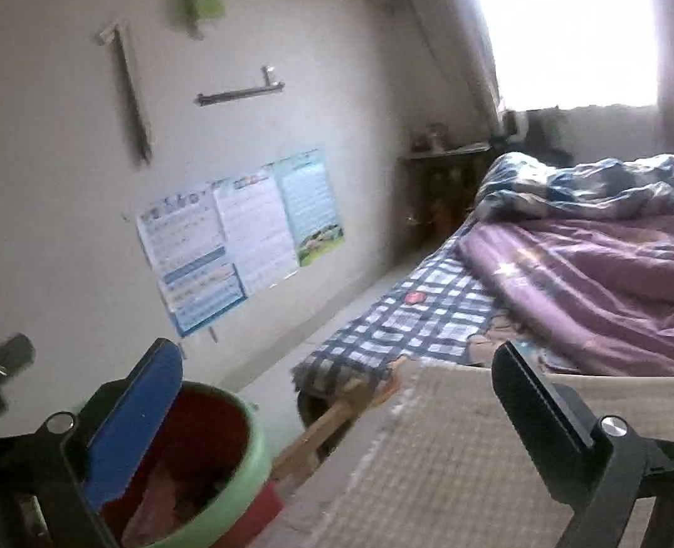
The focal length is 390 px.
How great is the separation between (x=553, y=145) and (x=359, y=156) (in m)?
1.41

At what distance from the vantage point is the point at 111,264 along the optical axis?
52.04 inches

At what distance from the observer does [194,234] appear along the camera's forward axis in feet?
5.26

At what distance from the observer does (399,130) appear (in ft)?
9.20

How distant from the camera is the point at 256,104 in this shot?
1784mm

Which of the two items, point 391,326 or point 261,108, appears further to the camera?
point 261,108

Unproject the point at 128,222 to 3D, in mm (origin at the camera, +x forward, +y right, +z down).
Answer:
(1360, -827, -187)

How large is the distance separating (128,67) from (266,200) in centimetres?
94.0

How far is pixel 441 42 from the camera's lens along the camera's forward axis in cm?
246.1

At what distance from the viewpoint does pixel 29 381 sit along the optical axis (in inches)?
41.45

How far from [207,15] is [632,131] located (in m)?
2.72

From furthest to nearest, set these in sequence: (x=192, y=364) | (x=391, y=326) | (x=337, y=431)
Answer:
1. (x=192, y=364)
2. (x=391, y=326)
3. (x=337, y=431)

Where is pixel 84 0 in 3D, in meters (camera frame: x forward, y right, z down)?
(1.015, -1.045, -1.080)

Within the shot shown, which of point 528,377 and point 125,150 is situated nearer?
point 528,377

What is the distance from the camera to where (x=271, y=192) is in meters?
1.91

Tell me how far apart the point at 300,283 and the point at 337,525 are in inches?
73.82

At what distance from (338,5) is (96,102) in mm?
1809

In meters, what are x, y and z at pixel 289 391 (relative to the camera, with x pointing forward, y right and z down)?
(1.747, -0.219, 0.554)

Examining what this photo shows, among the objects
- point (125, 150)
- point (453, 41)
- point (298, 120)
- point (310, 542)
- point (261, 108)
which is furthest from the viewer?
point (453, 41)

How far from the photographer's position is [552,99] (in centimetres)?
222.2

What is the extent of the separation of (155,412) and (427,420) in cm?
30.4

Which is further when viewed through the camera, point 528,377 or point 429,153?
point 429,153

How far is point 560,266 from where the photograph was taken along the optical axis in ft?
3.57
